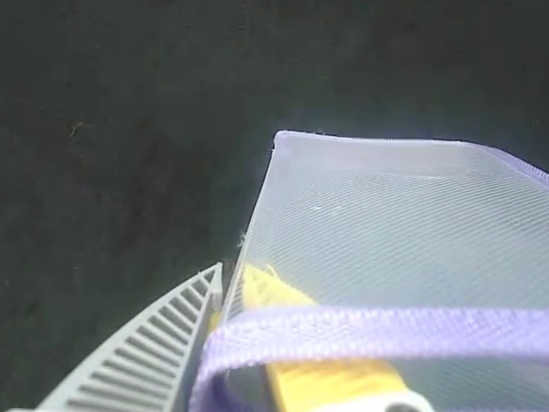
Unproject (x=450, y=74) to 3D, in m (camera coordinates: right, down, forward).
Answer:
(0.108, -0.081, 0.278)

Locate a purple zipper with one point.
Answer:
(389, 329)

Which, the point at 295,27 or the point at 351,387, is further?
the point at 295,27

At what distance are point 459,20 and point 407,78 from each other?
0.171 ft

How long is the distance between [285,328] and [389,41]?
0.23 meters

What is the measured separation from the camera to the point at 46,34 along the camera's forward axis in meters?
0.27

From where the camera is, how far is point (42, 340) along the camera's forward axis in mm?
248

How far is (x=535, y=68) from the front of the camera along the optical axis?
0.28 meters

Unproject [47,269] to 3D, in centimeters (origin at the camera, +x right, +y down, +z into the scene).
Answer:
(-12.6, 3.5, 25.4)

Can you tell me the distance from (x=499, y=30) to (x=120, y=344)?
290 mm

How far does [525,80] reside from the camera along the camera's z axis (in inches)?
10.98

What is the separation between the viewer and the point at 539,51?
0.28 m

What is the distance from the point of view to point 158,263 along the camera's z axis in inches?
10.10

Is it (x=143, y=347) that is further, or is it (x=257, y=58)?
(x=257, y=58)

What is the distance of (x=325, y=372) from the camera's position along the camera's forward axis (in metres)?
0.09

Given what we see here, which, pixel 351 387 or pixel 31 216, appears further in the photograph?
pixel 31 216

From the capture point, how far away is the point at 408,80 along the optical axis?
276 millimetres

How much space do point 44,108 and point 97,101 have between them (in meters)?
0.03
